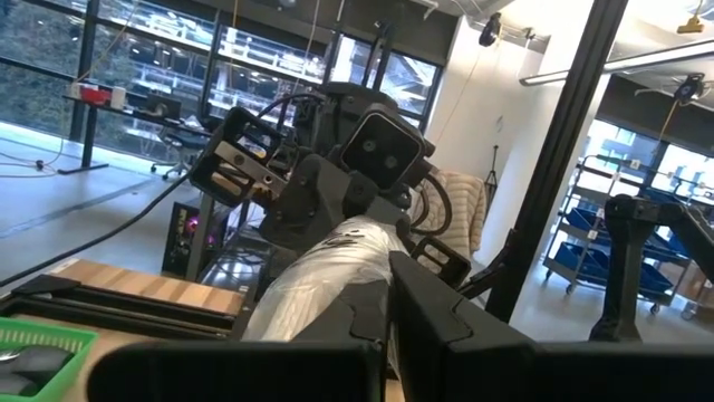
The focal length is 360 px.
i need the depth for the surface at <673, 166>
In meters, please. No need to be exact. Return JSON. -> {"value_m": 4.42}
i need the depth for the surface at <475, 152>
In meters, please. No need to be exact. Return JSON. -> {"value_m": 4.49}
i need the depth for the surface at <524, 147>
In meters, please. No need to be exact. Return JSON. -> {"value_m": 4.26}
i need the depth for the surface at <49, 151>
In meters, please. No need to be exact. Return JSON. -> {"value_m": 4.01}
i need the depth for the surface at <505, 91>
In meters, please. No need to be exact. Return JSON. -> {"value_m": 4.35}
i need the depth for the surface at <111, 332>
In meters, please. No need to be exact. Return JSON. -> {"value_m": 0.53}
